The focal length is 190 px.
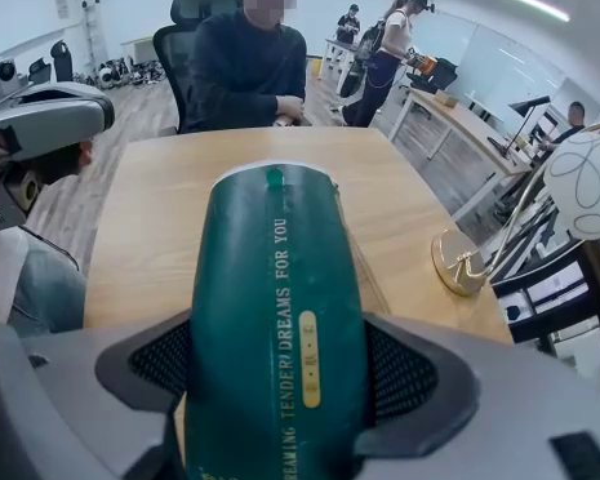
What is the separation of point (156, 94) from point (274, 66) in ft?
9.33

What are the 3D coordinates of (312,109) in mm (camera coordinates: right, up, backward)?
(209, 1803, -2363)

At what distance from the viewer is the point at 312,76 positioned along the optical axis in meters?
3.24

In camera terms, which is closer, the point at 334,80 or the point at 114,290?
the point at 114,290

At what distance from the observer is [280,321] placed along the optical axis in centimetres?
6.5

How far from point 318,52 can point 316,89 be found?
185.2 cm

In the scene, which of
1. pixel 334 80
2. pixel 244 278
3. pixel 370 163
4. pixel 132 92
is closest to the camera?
pixel 244 278

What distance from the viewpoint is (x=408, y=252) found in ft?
1.25

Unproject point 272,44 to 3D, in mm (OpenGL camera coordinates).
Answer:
(-87, 738, -528)

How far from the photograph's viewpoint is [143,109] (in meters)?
1.75

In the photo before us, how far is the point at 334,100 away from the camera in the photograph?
2687 millimetres

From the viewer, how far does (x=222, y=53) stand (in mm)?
468

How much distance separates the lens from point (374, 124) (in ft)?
8.17

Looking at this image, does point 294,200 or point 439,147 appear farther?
point 439,147

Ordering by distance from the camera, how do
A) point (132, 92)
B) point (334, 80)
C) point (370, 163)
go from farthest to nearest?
point (334, 80), point (132, 92), point (370, 163)

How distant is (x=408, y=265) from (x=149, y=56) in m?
5.75

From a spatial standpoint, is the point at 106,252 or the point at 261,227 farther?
the point at 106,252

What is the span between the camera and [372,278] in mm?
228

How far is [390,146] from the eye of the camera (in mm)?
585

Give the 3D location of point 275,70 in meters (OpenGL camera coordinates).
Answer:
(-0.085, 0.668, -0.604)

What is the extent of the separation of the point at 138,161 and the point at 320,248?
1.717ft

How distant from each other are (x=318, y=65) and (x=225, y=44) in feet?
14.02
